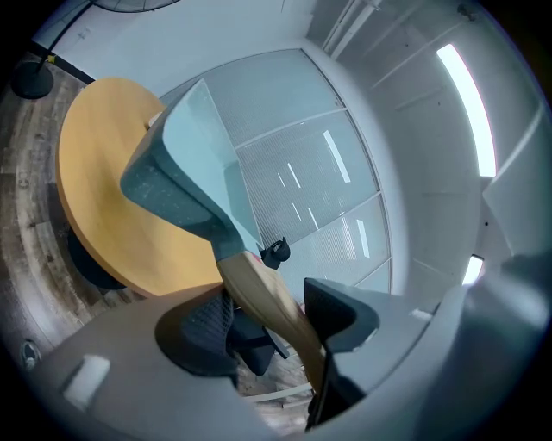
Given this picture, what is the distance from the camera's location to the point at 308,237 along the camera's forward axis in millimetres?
1301

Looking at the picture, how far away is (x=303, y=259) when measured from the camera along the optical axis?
1339mm

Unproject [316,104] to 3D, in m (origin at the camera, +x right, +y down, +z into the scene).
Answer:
(0.438, -1.227, 1.082)

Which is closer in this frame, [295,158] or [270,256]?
[270,256]

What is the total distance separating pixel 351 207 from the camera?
131.8 centimetres

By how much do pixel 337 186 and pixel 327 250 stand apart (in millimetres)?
697

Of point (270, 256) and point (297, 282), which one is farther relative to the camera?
point (297, 282)

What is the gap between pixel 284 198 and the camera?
120.6 cm

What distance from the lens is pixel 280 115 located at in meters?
1.061

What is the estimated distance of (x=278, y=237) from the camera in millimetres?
1260

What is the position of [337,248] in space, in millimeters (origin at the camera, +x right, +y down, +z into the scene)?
(703, 330, 1380)

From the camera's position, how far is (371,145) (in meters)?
1.244

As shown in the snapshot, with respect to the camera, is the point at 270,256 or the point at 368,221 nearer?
the point at 270,256

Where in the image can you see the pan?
[186, 164]

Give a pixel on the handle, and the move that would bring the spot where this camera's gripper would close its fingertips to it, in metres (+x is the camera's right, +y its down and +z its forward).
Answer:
(264,296), offset (-0.015, -0.008, -0.041)

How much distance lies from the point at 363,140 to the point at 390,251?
1594 mm

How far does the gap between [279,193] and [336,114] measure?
112.7cm

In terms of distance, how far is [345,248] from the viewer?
139.8 cm

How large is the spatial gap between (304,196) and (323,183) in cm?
23.9
